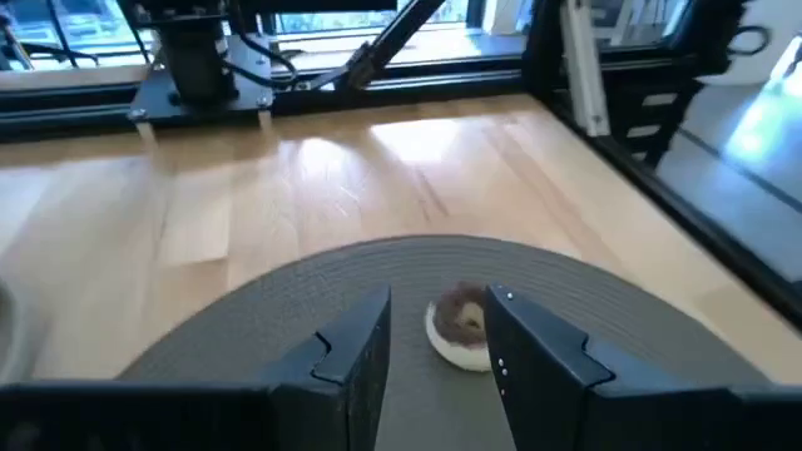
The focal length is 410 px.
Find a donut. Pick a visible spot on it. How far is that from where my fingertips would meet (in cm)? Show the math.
Where the fingertips would meet: at (442, 301), depth: about 11.0 cm
Donut: at (460, 328), depth: about 21.3 cm
Forward = object depth - fingertip depth = 21.3 - 11.0 = 10.3 cm
Right of the fingertips: about 1.9 cm
Down from the fingertips: about 3.3 cm
Distance = sqrt(forward^2 + right^2 + down^2) = sqrt(10.3^2 + 1.9^2 + 3.3^2) = 11.0 cm
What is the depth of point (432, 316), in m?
0.226
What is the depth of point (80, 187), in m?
0.317
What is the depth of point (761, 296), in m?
0.255
